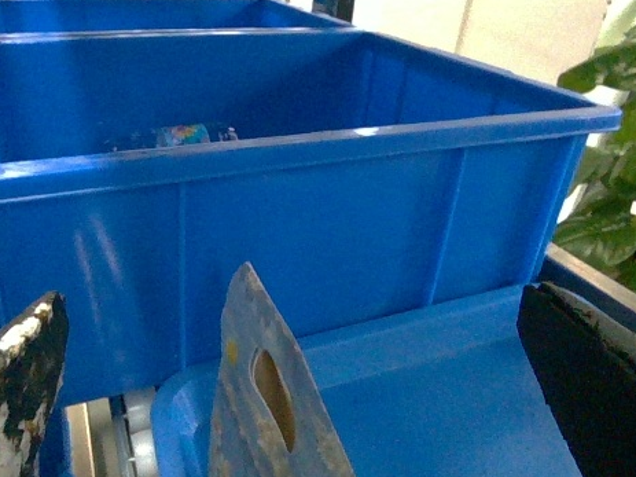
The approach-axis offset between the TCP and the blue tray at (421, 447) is 14 centimeters.
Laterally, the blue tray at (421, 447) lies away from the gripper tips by 10 centimeters to the right.
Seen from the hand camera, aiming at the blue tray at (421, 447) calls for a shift down.
